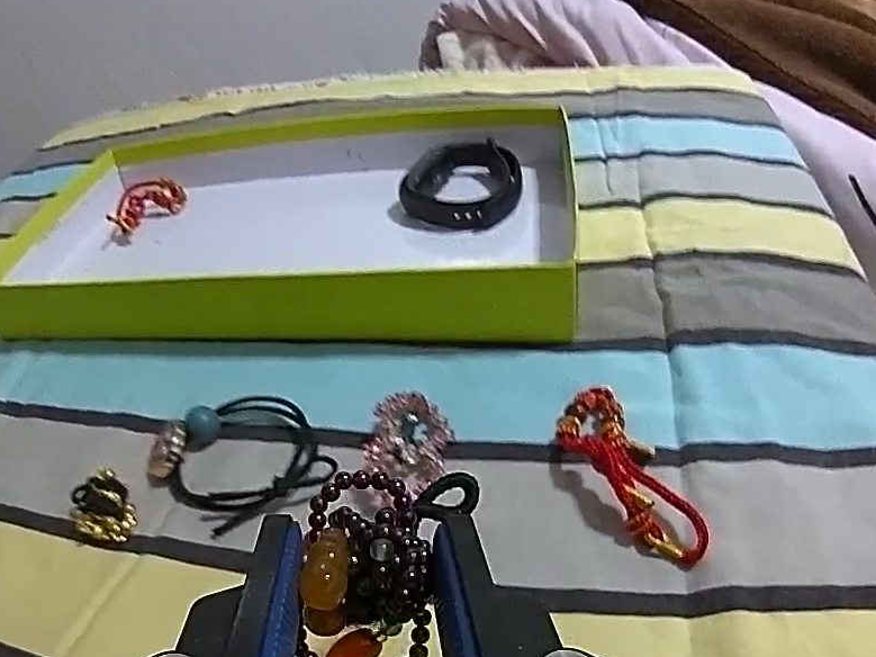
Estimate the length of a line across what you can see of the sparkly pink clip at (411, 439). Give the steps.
True size ≈ 2.3 cm
Edge pixels: (375, 427), (444, 450)
Size in pixels = √((444 - 375)² + (450 - 427)²) = 73 px
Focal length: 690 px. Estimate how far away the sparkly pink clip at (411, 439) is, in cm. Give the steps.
Distance = focal length · true size / size in pixels = 690 · 2.3 / 73 = 21.7 cm
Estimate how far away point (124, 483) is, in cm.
23.4
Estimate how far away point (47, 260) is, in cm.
35.5
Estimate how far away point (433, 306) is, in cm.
24.6
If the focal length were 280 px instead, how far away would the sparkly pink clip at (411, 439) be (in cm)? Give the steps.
Distance = focal length · true size / size in pixels = 280 · 2.3 / 73 = 8.8 cm
